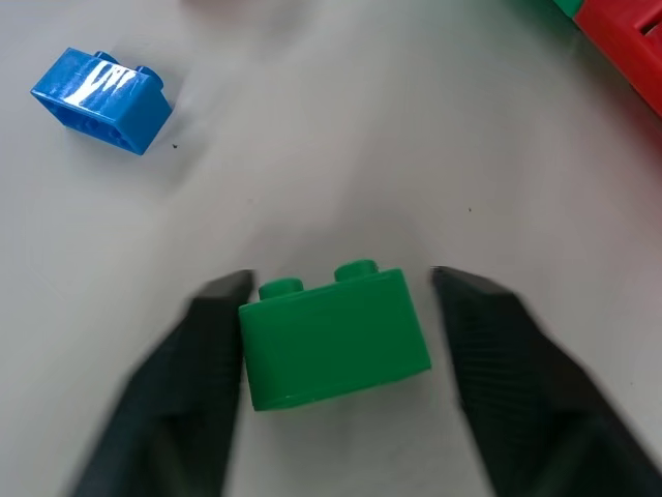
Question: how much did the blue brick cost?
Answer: i can't tell its price from a photo.

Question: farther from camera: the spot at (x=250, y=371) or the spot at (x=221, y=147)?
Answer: I'd go with the spot at (x=221, y=147).

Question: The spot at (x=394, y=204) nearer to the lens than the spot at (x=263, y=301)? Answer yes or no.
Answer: no

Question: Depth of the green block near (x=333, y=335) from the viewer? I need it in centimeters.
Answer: Somewhere near 8.5 centimeters.

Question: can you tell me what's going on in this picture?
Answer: a green toy brick sits between two dark, blurry gripper fingers over a pale surface. a shiny blue brick lies off to the upper left, and part of something red and green pokes in at the top right corner.

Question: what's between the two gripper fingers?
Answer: a green toy brick

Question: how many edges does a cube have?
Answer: a cube has twelve edges.

